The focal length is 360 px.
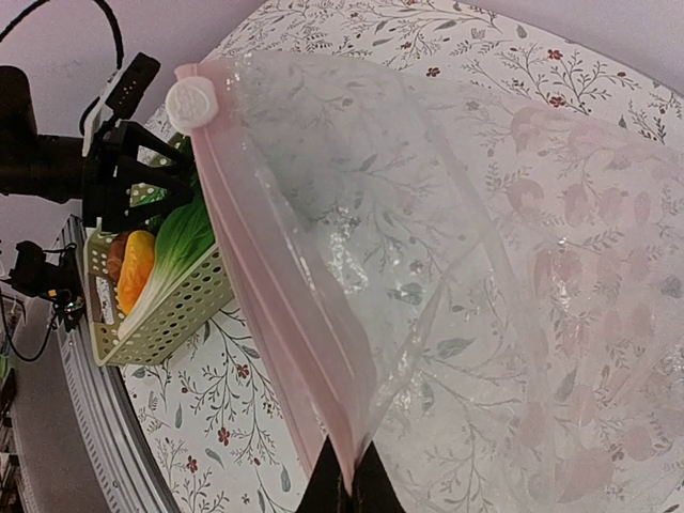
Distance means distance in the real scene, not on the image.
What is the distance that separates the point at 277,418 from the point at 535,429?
0.736ft

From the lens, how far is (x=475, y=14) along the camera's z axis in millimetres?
386

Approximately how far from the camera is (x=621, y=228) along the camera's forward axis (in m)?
0.241

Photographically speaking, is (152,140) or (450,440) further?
(152,140)

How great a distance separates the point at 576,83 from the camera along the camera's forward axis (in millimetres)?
297

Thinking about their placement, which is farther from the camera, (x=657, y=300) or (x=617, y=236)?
(x=617, y=236)

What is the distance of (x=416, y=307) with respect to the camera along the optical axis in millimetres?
294

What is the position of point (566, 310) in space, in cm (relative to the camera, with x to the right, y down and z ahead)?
(17.2, 4.3, 24.3)

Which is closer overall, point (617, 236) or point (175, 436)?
point (617, 236)

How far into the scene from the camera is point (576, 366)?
0.226m

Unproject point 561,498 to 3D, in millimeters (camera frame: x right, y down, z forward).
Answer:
(161, 180, 193)

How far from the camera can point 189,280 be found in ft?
1.042

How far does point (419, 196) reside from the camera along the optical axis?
32.4 centimetres

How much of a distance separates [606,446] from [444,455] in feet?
0.418

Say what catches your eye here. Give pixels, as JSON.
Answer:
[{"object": "white slider", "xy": [192, 104]}, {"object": "clear zip-top bag", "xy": [449, 257]}]

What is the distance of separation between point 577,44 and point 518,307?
316 mm

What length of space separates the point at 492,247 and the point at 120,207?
0.314m

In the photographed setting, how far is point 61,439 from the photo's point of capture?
452mm
